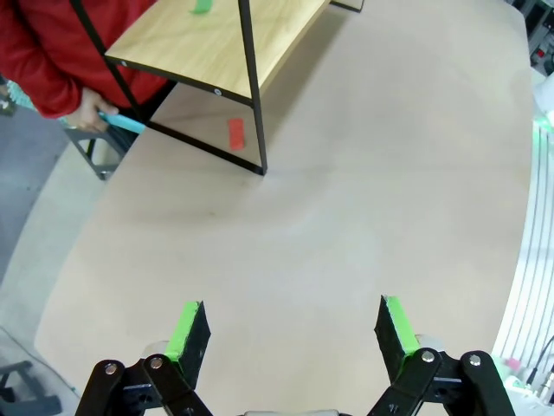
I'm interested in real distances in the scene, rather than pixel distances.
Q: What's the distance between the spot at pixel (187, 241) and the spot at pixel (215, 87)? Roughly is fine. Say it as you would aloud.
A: Twenty centimetres.
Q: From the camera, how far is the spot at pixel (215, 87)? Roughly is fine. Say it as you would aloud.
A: Twenty-seven centimetres.
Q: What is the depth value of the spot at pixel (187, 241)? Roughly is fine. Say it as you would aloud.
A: Thirty-nine centimetres.
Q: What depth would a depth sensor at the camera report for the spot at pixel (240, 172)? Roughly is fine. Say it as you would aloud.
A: Forty-one centimetres.
